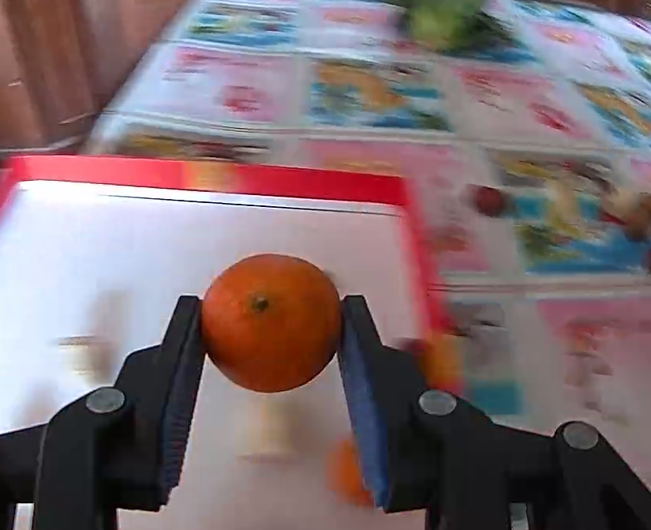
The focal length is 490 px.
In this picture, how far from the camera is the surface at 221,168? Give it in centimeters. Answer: 28.3 cm
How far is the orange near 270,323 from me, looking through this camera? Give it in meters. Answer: 0.104 m
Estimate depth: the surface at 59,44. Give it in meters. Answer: 1.201 m
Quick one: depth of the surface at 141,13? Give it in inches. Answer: 47.9 in
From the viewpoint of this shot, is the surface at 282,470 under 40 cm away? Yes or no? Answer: yes
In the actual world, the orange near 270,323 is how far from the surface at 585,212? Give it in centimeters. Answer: 30.1 cm
